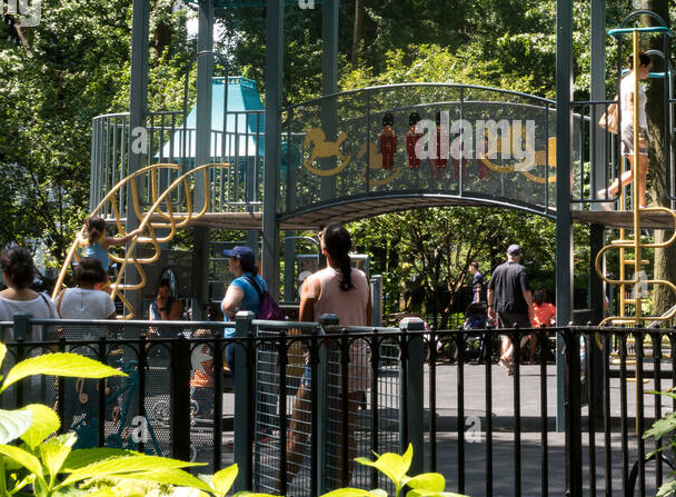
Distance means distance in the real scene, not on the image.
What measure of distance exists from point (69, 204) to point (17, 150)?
176 centimetres

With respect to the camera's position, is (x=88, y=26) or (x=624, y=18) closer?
(x=624, y=18)

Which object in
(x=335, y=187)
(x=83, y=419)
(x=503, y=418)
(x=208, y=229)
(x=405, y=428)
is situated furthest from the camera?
(x=208, y=229)

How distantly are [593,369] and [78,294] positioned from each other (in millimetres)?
4816

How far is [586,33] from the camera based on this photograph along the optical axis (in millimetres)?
34837

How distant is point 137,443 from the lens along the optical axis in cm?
743

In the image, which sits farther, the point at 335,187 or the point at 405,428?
the point at 335,187

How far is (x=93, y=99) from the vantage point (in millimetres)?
31543

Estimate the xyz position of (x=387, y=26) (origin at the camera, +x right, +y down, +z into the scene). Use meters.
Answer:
(1.58, -7.11, 39.20)

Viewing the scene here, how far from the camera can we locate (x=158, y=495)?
5.29 feet

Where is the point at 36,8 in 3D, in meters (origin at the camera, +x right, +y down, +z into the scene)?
(-7.97, -6.40, 33.59)

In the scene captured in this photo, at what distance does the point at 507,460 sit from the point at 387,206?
19.9 ft

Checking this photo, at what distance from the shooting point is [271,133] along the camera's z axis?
53.9 feet

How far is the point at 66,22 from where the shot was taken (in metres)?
33.8

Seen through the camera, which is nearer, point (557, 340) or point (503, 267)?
point (557, 340)

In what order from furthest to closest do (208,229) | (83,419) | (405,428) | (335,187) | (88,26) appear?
(88,26), (208,229), (335,187), (83,419), (405,428)

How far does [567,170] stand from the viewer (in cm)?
1430

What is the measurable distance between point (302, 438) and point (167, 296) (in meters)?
11.1

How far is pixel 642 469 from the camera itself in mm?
5043

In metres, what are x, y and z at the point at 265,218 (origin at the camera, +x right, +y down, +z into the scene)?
(-0.95, -0.40, 16.45)

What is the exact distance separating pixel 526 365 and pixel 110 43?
631 inches

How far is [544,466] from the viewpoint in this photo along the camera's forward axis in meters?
5.31

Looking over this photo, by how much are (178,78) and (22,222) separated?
231 inches
